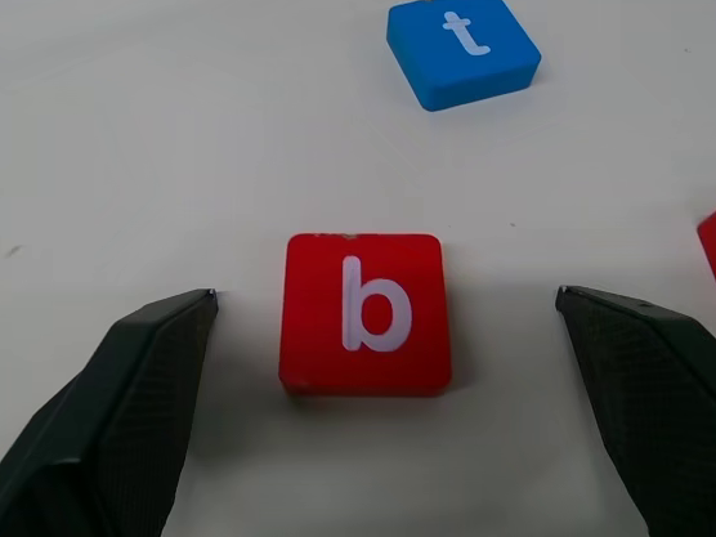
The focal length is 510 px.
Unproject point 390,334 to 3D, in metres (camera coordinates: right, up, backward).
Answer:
(0.006, -0.012, -0.090)

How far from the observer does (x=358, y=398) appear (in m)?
0.095

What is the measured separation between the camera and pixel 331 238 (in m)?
0.098

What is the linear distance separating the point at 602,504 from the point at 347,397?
0.047m

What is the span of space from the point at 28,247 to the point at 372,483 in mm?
88

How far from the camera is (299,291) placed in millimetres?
93

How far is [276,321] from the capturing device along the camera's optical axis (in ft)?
0.334

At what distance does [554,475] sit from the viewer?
9.0cm

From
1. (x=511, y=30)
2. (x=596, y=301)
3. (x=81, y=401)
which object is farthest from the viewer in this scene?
(x=511, y=30)

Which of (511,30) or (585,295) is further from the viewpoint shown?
(511,30)

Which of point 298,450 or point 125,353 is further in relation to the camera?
point 298,450

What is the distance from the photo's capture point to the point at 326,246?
9.7 centimetres

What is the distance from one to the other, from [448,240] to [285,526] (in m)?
0.064

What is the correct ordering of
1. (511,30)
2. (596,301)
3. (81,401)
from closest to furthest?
(81,401) < (596,301) < (511,30)

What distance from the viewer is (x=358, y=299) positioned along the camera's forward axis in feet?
0.305

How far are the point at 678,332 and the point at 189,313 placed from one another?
0.072 metres

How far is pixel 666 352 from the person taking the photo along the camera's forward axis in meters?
0.071

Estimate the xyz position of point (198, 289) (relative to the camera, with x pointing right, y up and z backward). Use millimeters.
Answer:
(-33, -4, -104)

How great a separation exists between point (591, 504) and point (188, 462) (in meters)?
0.070

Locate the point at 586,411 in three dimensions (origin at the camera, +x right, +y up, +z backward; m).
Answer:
(0.042, -0.027, -0.096)

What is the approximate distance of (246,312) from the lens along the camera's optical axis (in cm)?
10.2
